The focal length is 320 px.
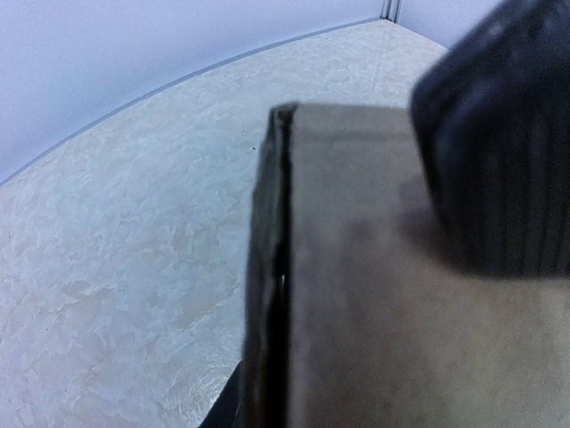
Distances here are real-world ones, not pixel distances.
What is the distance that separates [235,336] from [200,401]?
5.0cm

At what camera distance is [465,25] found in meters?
0.488

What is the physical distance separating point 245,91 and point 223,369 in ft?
0.997

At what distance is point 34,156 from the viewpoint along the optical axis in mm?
320

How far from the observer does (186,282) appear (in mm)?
217

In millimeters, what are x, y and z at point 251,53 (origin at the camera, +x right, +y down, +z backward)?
(-54, -250, -445)

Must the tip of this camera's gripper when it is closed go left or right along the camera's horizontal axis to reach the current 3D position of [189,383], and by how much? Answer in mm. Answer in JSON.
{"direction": "left", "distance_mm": 63}

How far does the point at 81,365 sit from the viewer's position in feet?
0.570

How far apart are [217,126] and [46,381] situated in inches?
11.28

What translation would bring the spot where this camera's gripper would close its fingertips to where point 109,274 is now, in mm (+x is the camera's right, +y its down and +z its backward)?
(-139, -4, -123)

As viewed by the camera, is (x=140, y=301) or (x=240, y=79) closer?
(x=140, y=301)

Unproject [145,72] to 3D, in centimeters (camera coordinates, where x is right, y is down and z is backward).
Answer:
(-19.1, -19.2, -36.9)

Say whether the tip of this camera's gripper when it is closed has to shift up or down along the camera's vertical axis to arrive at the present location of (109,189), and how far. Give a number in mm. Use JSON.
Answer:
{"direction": "up", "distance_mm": 74}

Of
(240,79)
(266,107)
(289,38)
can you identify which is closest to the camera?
(266,107)

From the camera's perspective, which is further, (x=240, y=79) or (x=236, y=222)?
(x=240, y=79)

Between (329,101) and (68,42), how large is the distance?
0.323 meters

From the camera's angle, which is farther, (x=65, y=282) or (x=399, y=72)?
(x=399, y=72)

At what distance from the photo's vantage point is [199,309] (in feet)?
0.673

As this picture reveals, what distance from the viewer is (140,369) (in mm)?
178

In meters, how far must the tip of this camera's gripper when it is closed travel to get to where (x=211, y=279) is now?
0.137

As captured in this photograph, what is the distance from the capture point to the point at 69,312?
0.643ft

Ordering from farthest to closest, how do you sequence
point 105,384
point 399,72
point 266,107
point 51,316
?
point 399,72 → point 266,107 → point 51,316 → point 105,384

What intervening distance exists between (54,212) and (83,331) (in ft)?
0.430

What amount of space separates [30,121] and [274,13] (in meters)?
0.394

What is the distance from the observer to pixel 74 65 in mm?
292

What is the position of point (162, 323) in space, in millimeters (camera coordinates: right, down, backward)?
(-85, 75, -198)

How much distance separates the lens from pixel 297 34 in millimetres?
494
